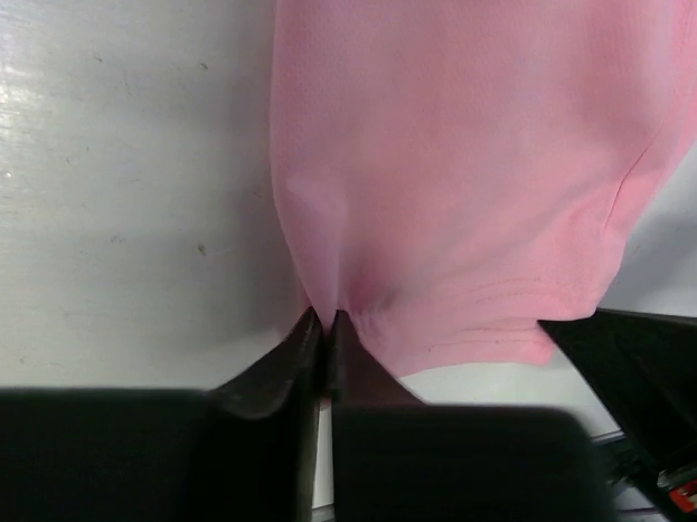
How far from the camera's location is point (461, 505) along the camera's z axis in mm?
28

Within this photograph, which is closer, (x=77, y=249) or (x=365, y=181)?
(x=77, y=249)

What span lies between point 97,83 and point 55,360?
0.083 metres

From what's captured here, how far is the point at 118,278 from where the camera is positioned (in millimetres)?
123

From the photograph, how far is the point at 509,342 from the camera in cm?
21.2

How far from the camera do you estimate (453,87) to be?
5.20 inches

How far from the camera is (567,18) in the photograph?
134 millimetres

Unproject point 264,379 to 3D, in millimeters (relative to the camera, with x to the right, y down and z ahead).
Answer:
(-16, 23, 85)

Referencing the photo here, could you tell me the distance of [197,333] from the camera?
0.145 metres

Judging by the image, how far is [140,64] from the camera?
0.098 m

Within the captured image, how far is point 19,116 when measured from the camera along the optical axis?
0.094 meters

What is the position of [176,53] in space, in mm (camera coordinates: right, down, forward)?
(-39, -48, 100)

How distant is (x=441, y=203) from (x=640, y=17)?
85mm

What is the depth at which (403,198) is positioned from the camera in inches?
5.75

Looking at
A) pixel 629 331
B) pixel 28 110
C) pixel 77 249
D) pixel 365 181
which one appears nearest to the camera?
pixel 28 110

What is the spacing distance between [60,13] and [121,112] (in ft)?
0.069

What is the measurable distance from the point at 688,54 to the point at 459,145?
0.098 metres

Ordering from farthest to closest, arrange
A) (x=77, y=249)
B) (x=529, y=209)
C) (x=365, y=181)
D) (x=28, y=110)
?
(x=529, y=209)
(x=365, y=181)
(x=77, y=249)
(x=28, y=110)

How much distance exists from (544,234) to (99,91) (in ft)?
0.540

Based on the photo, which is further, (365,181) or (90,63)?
(365,181)

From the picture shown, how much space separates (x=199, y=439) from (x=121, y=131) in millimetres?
93

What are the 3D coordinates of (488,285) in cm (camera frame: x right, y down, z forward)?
(6.0, 1.0, 18.6)

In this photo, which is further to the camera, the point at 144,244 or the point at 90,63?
the point at 144,244
